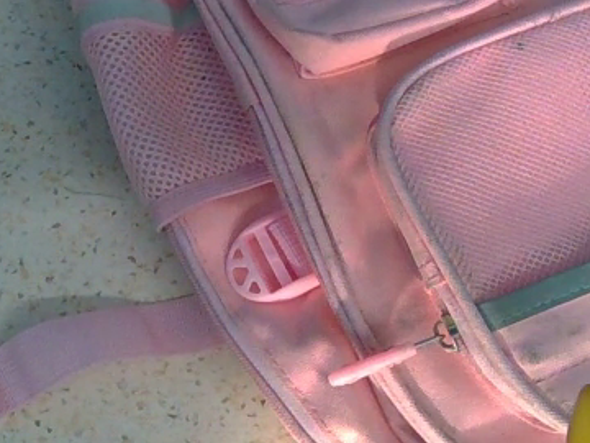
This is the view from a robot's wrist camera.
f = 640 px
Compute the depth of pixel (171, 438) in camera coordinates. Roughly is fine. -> 27 cm
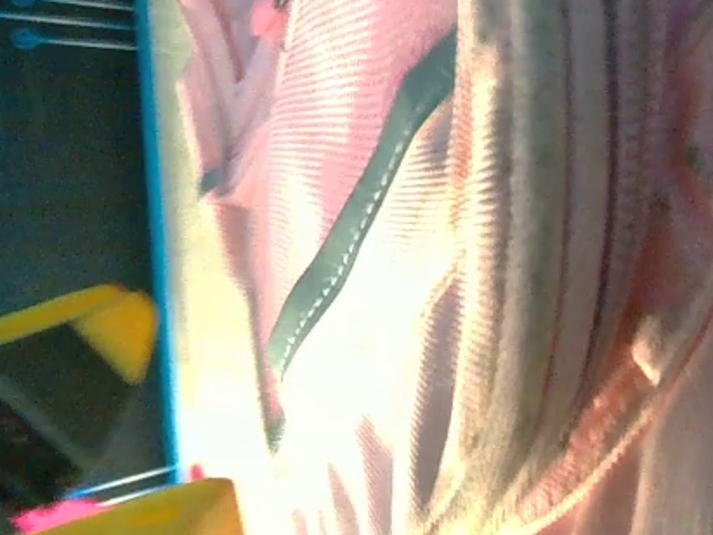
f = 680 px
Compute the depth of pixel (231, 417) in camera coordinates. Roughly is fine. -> 55 cm
